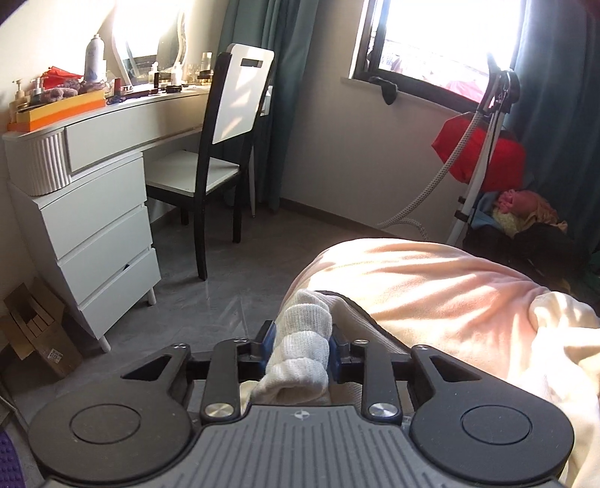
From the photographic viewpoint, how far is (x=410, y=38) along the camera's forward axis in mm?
1097

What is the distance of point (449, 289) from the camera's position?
0.33 meters

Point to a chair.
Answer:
[224,142]

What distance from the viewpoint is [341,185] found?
1.57 meters

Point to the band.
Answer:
(300, 345)

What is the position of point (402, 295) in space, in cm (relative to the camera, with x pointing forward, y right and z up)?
(32.1, 11.9, -4.2)

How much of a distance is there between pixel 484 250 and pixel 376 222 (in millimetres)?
711

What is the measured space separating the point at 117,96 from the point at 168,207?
0.88 meters

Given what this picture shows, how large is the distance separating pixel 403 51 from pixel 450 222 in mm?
1009

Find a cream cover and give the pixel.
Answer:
[563,338]

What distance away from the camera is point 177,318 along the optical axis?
100.7cm

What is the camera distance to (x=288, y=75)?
1.24m

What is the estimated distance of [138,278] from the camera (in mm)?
855

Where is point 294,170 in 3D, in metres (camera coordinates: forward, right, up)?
(1.623, -0.059, 0.544)

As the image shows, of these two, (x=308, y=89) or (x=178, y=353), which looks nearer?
(x=178, y=353)

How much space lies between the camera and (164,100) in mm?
669

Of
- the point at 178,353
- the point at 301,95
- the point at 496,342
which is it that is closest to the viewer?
the point at 178,353

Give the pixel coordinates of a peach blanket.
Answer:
[431,293]

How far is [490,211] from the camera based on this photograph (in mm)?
1089

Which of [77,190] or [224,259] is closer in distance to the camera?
[77,190]

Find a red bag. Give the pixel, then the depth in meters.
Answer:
[505, 164], 0.873 meters

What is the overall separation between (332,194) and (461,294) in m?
1.37

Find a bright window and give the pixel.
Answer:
(443,33)
